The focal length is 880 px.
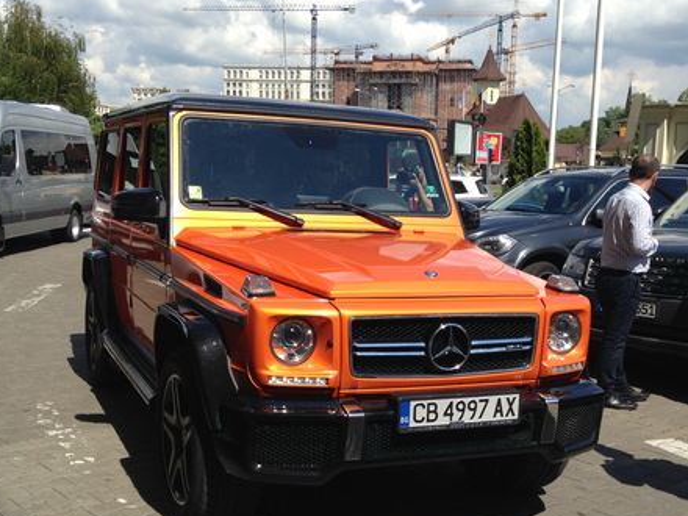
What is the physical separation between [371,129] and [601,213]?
3.68m

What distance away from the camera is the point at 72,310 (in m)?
10.6

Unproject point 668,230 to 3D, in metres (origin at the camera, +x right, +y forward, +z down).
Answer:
(3.01, 8.09, -0.26)

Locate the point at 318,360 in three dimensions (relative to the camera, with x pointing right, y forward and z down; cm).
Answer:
(-10, 358, 41)

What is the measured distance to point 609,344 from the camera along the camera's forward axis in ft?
21.2

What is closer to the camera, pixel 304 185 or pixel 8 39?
pixel 304 185

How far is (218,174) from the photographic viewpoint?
4.93 metres

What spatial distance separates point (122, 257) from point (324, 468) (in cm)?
289

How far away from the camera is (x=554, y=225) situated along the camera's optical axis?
9.67m

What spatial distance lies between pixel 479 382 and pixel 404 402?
0.43m

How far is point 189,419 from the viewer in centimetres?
391

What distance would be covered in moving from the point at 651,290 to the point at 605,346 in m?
0.90

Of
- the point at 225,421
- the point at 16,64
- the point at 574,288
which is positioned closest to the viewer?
the point at 225,421

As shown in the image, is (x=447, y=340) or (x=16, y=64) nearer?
(x=447, y=340)

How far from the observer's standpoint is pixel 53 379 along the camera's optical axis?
23.7 ft

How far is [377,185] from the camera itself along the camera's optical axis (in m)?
5.21

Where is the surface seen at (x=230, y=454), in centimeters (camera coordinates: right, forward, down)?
(-45, 354, 78)

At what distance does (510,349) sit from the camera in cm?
388

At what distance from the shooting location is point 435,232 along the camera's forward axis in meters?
5.15

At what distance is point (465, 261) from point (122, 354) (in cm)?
246

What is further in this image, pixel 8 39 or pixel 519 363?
pixel 8 39

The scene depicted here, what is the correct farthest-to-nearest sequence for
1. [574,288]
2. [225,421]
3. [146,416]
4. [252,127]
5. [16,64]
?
[16,64] → [146,416] → [252,127] → [574,288] → [225,421]

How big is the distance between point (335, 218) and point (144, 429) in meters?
2.07
